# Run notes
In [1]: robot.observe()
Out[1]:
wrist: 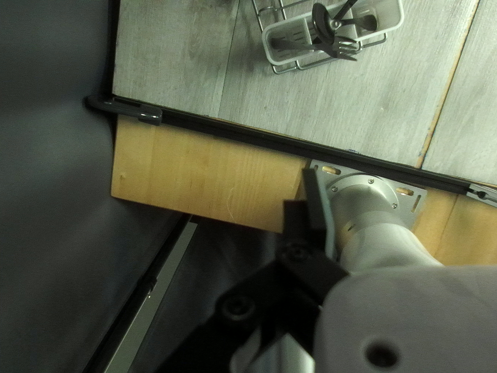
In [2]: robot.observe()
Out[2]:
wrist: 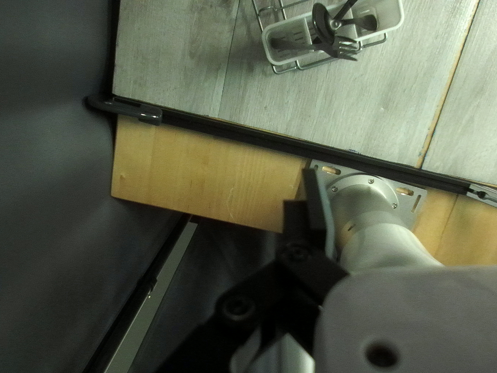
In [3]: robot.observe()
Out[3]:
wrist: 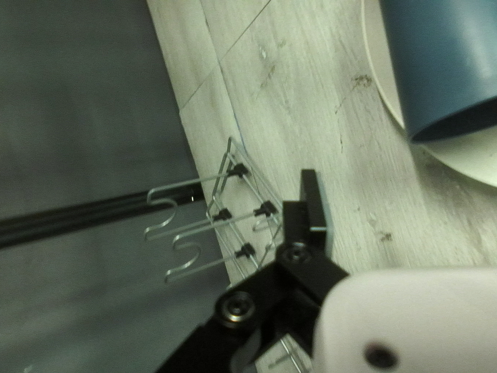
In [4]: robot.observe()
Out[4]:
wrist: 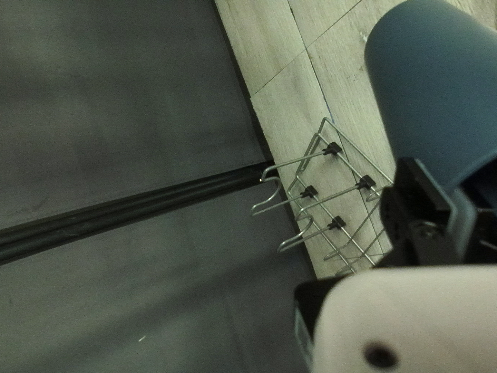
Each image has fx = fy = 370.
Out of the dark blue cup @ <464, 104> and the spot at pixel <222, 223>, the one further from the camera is the spot at pixel <222, 223>.
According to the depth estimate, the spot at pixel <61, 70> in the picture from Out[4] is 23 inches from the camera.
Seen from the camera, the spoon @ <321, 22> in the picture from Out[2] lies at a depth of 15 inches.
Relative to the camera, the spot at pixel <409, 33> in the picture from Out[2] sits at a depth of 19 inches.
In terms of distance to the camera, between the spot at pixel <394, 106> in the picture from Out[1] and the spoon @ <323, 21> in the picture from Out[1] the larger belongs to the spot at pixel <394, 106> in the picture from Out[1].
